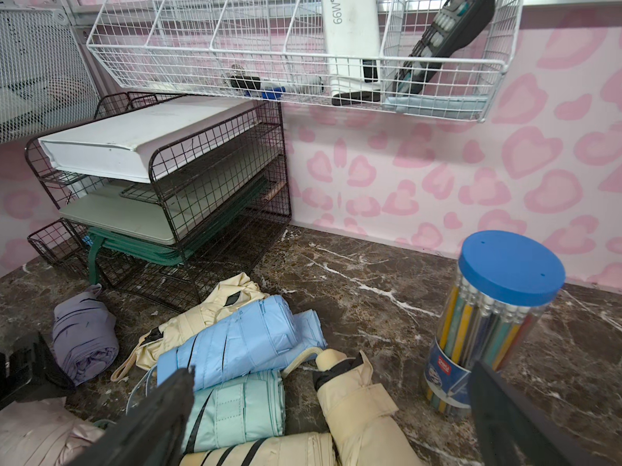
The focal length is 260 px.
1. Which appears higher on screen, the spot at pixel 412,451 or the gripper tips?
The gripper tips.
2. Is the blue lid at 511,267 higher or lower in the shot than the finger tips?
Higher.
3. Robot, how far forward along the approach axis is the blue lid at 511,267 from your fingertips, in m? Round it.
0.10 m.
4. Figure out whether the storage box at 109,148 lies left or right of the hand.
Left.
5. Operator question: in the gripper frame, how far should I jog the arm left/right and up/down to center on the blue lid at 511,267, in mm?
140 mm right; 21 mm down.
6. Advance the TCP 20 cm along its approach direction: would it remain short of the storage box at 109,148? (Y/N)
Y.
